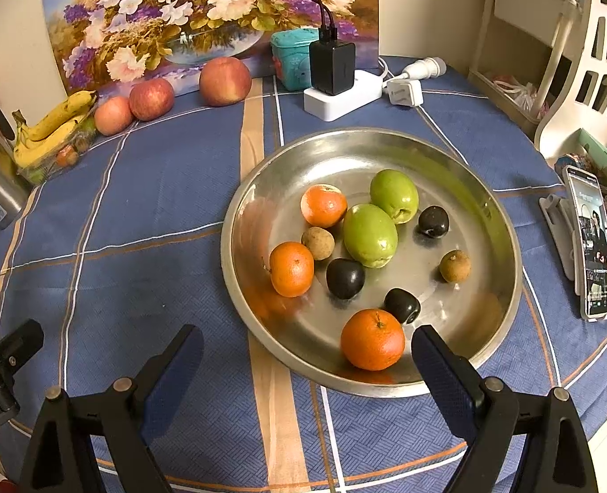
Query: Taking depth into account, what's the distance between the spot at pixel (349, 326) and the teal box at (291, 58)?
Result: 34.5 cm
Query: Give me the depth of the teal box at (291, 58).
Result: 30.9 cm
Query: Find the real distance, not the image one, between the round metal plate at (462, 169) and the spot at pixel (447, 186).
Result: 2.3 cm
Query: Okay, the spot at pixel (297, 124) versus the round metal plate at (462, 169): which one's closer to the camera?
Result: the round metal plate at (462, 169)
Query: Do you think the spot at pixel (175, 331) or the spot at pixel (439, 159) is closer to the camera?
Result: the spot at pixel (175, 331)
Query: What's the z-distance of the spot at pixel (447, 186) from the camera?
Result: 23.0 cm
